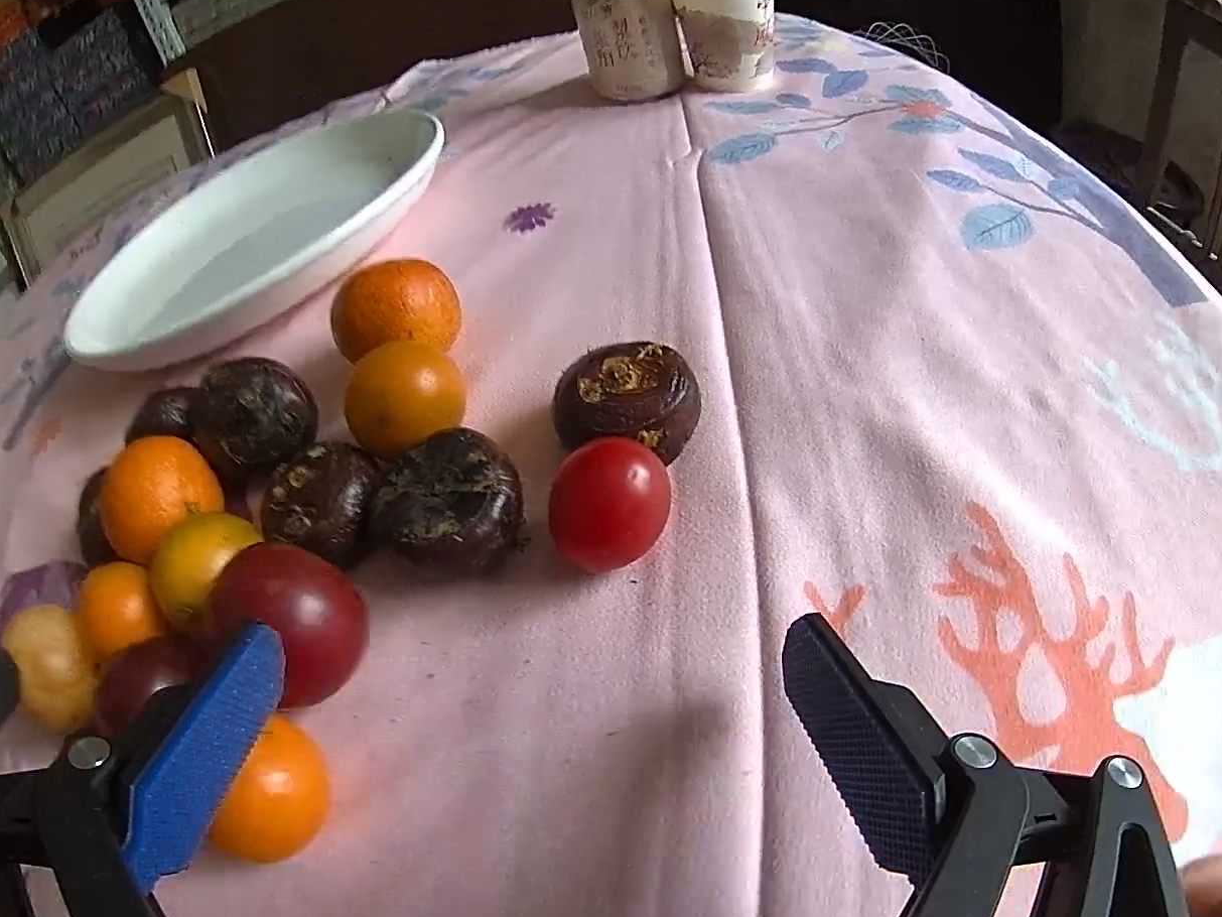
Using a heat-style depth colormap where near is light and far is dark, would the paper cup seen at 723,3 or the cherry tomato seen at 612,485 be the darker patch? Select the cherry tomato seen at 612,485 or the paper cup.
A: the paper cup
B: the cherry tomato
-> A
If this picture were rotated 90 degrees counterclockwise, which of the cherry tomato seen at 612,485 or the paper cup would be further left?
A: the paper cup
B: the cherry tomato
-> A
